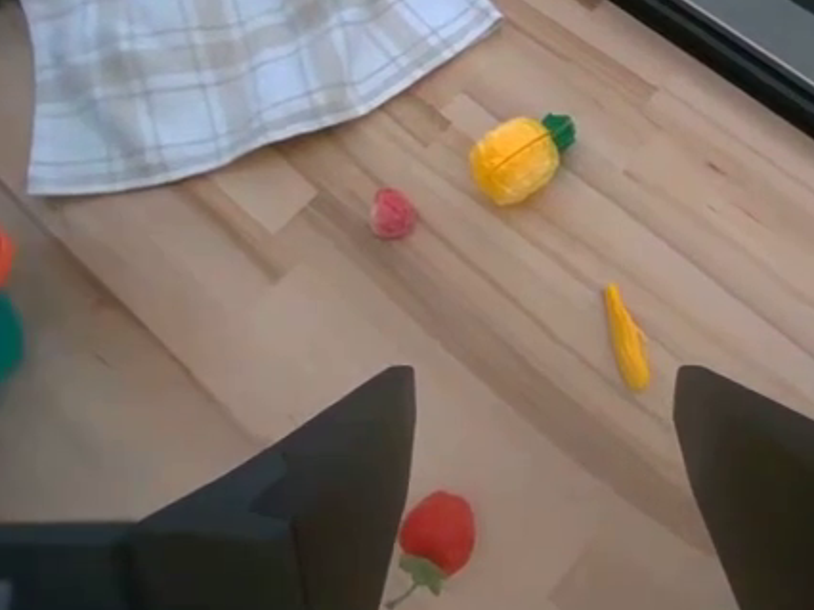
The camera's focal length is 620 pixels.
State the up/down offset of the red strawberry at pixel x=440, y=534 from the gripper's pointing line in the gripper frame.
That's 7.0 in down, gripper frame.
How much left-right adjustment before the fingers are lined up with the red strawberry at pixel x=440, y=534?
Close to 1.5 in left.
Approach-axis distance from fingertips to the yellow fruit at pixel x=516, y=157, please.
The yellow fruit at pixel x=516, y=157: 11.0 in.
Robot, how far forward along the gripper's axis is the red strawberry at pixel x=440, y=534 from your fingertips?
Around 6.1 in forward.
